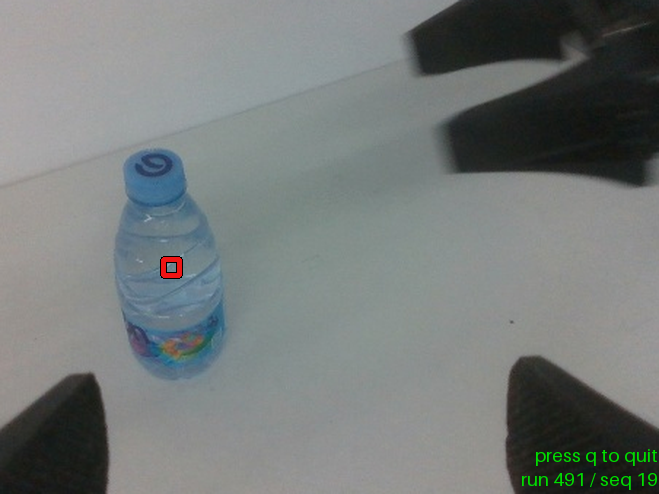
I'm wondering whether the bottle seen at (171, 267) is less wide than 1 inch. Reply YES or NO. NO.
